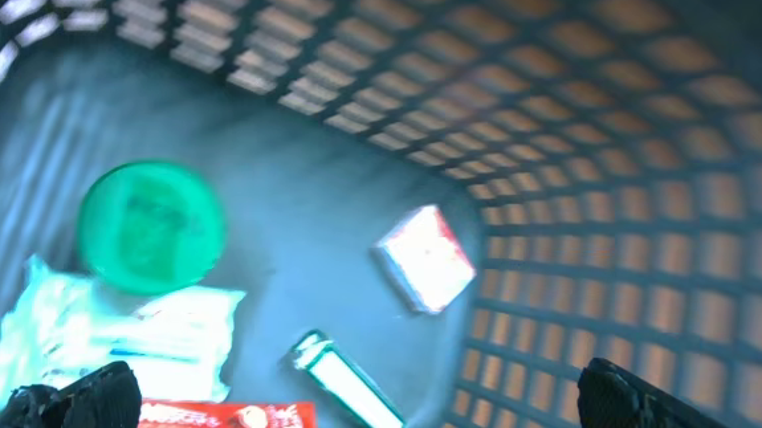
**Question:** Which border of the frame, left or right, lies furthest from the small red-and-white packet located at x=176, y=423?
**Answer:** right

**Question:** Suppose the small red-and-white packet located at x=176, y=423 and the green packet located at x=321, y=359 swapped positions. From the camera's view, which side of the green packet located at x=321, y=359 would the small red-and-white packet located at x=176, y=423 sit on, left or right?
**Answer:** right

